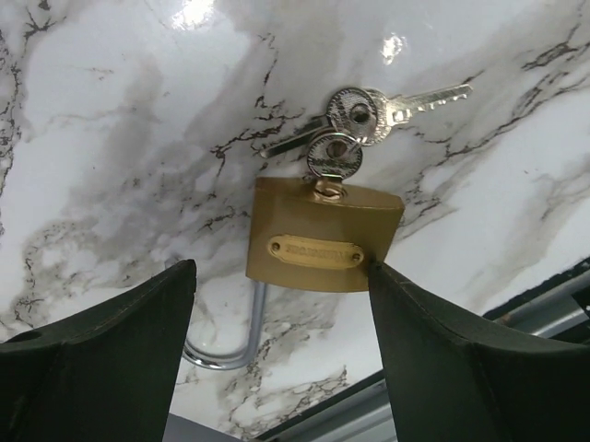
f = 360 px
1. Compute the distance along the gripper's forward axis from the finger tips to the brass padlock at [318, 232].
0.6 cm
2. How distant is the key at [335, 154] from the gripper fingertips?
5.2 cm
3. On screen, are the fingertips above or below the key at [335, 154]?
below
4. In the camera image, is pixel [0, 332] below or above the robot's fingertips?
below
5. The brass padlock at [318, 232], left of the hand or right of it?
right
